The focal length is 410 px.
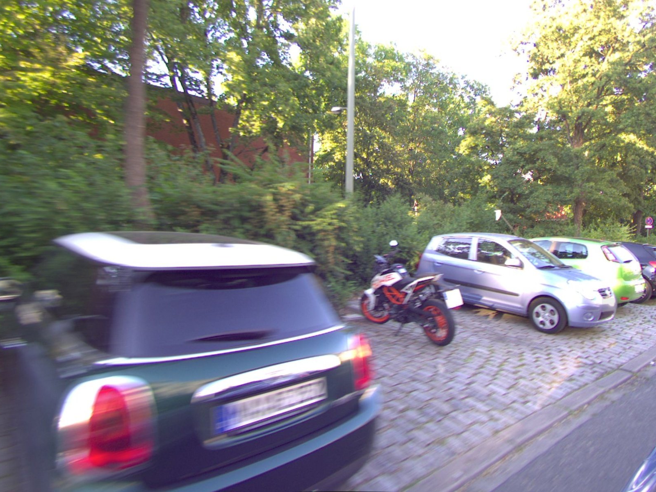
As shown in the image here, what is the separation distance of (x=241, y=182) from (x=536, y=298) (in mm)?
5137

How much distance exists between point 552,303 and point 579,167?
32.7ft

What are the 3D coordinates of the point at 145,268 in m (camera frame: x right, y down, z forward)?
(-0.79, 0.09, 1.79)

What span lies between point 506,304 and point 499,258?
1.36 m

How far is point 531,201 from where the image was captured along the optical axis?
1395cm

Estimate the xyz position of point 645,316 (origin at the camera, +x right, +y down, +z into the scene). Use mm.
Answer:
(6225, 1324, 7763)

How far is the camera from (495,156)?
49.0 feet

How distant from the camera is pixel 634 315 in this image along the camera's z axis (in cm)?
786

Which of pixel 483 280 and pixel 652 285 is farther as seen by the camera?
pixel 652 285

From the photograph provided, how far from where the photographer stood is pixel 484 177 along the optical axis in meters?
17.2

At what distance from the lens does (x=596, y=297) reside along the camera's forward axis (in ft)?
19.9

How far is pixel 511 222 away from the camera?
47.9 ft

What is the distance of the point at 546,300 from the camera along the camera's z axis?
6.34 metres

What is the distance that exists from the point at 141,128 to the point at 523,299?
6.29m

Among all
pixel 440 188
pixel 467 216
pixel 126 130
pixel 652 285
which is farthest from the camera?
pixel 440 188

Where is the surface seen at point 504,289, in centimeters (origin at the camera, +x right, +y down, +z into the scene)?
(305, 72, 692)

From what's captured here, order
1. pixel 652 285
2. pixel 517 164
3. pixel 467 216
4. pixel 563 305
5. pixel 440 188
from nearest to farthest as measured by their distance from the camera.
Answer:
pixel 563 305 < pixel 652 285 < pixel 467 216 < pixel 517 164 < pixel 440 188

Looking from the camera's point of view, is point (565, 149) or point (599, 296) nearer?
point (599, 296)

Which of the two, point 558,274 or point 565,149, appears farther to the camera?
point 565,149

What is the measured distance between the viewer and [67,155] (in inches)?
282

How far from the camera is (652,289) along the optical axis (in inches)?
366

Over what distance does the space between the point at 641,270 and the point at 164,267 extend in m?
9.55

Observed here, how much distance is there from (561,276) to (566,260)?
1282mm
